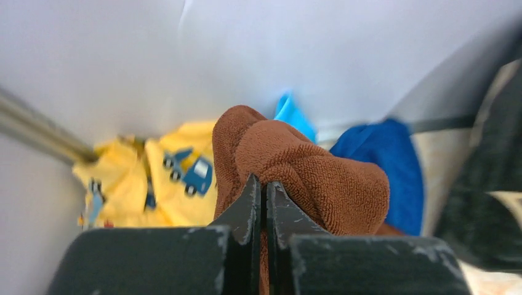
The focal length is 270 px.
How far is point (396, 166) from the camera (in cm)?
41.1
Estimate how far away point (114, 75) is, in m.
0.31
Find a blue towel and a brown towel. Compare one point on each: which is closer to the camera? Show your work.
Blue towel: pixel (375, 144), depth: about 42.3 cm
Brown towel: pixel (336, 187), depth: about 13.2 cm
Comparison: 13.2 < 42.3
Closer: brown towel
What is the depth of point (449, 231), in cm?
35.5
